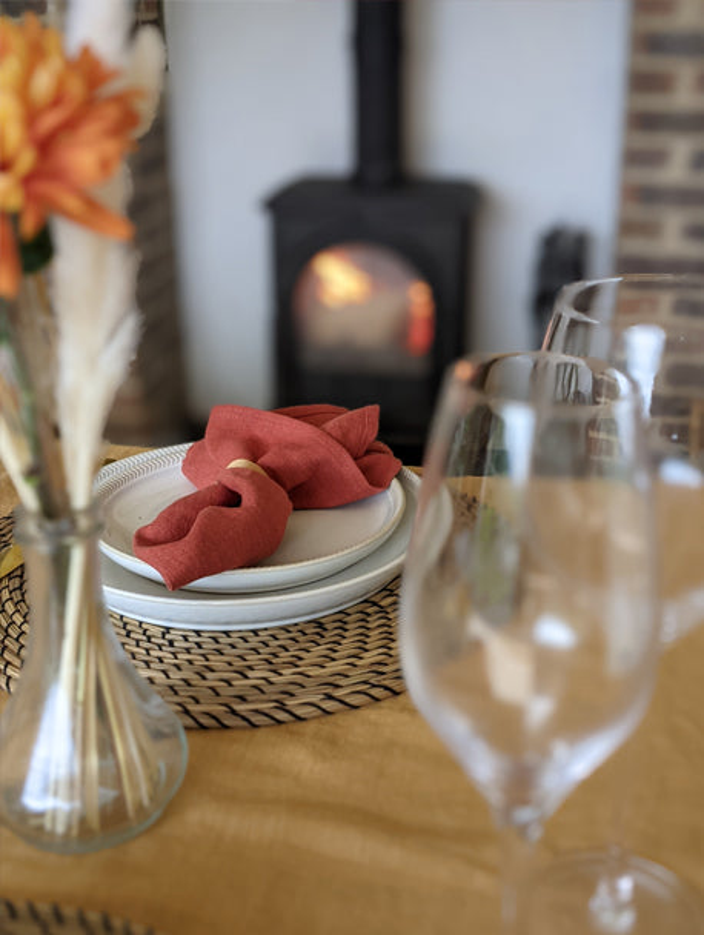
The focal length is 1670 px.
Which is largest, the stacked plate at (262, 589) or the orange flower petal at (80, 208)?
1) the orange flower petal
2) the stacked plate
2) the stacked plate
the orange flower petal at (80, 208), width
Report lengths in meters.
0.014 m
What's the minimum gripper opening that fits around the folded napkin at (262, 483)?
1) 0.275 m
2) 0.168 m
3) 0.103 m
3) 0.103 m
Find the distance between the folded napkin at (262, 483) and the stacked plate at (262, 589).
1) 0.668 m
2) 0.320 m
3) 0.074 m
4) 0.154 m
3) 0.074 m
